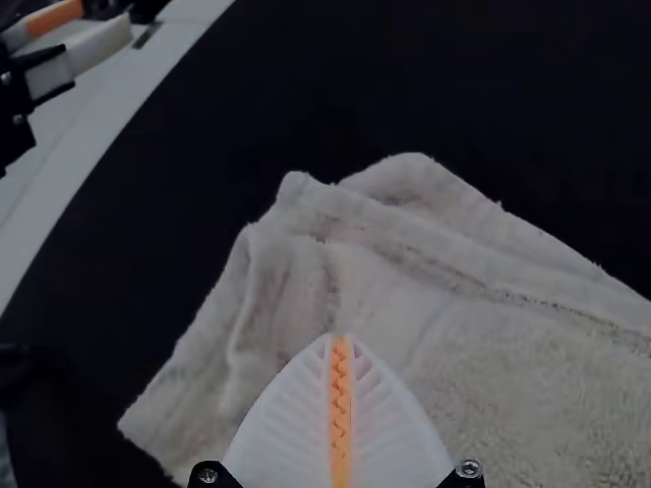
Query: i need the depth for the point at (605, 177)
(Unit: m) Roughly is fine.
Result: Roughly 0.18 m.
Query: How far is the point at (114, 320) from me, looking through this camera (m)? Roughly is fine.
Result: Roughly 0.32 m.
Query: Does the point at (319, 50) lie farther from the camera than the point at (394, 129)? Answer yes or no.
Result: Yes.
Query: Find the distance between the point at (98, 224) and the camera. (Unit: m) Roughly is fine.
Result: Roughly 0.41 m.
Query: Tell me how far it is between the point at (605, 177) and the point at (114, 320). (Unit: m) Roughly is fine.
Result: Roughly 0.28 m.
Query: Can you tell how far the point at (500, 90) is from the camera (m)? Roughly is fine.
Result: Roughly 0.24 m.
Query: Does the point at (407, 77) fall at a range of less than 0.1 m from the camera? Answer yes or no.
Result: No.
